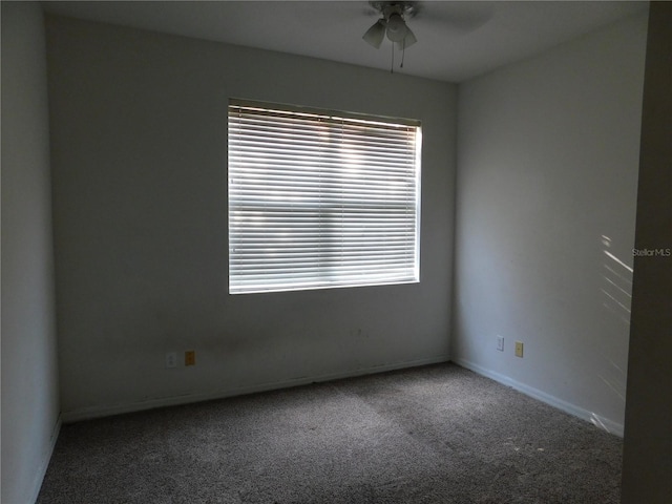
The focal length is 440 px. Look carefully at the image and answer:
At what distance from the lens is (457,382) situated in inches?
142

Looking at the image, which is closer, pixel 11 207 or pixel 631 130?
pixel 11 207

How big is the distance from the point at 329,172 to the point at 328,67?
0.82m

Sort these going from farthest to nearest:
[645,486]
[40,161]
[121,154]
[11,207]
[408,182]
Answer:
[408,182] > [121,154] > [40,161] > [11,207] > [645,486]

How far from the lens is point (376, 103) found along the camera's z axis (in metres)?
3.67

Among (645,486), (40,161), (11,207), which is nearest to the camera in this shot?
(645,486)

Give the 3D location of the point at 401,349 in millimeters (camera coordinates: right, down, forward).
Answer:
(588, 870, 3924)

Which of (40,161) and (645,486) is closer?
(645,486)

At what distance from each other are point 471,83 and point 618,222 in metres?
1.78

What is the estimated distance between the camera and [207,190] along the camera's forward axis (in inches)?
122

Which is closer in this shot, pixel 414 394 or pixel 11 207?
pixel 11 207

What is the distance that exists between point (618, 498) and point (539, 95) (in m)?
2.60

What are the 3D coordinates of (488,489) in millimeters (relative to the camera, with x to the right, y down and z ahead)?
(748, 1164, 2145)

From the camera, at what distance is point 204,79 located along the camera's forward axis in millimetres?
3061

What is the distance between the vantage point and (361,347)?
3.74 meters

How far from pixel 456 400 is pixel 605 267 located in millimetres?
1375

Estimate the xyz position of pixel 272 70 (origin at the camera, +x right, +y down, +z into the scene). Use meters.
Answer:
(-0.47, -1.35, 3.26)

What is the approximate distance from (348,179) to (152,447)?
7.74 ft

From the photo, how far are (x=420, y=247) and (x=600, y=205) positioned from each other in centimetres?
148

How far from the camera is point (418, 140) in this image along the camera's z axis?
12.8 ft

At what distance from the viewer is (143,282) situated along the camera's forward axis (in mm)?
2967

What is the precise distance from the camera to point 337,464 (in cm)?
236

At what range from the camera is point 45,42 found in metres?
2.65
